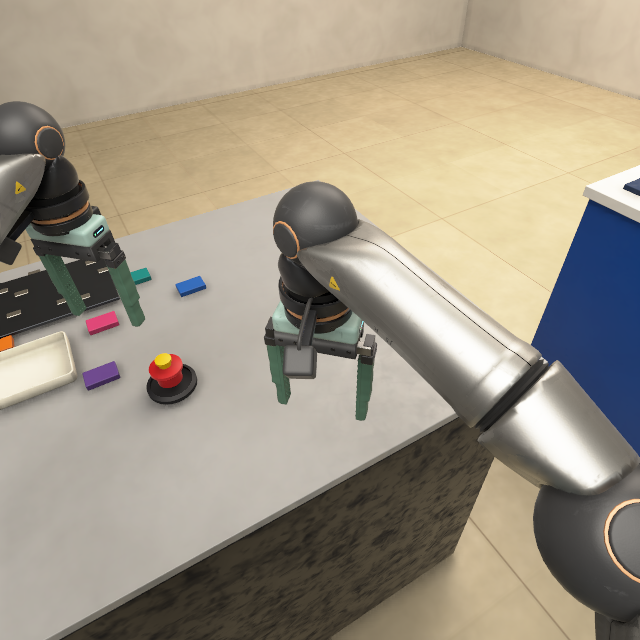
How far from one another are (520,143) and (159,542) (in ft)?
13.429

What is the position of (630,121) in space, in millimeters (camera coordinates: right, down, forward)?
(2733, -1747, 4101)

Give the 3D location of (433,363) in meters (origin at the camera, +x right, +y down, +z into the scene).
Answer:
(0.073, 0.028, 0.300)

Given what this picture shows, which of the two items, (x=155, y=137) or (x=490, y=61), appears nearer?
(x=155, y=137)

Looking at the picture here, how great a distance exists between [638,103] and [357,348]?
5380 mm

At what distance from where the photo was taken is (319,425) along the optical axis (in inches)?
31.04

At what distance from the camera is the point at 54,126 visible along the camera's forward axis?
17.83 inches

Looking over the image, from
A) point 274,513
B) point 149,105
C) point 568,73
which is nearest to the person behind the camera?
point 274,513

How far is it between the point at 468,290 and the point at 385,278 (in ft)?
7.568

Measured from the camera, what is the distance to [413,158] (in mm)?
3691

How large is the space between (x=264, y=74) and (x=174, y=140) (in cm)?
158.1

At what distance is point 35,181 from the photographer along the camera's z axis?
44.8 cm

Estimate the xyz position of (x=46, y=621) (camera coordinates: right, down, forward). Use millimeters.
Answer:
(-345, 381, 588)

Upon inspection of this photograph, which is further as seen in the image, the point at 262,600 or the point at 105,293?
the point at 105,293

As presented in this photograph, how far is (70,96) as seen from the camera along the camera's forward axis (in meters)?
4.286

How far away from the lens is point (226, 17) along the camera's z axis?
14.892 ft

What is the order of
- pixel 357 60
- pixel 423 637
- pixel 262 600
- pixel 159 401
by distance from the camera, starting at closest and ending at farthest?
pixel 159 401, pixel 262 600, pixel 423 637, pixel 357 60

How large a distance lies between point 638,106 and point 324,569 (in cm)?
515.1

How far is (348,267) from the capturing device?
12.87 inches

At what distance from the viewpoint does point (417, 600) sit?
4.690 feet

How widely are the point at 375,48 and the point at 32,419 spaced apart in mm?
5895

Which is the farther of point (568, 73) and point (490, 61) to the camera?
point (490, 61)

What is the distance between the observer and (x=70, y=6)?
391.5 cm
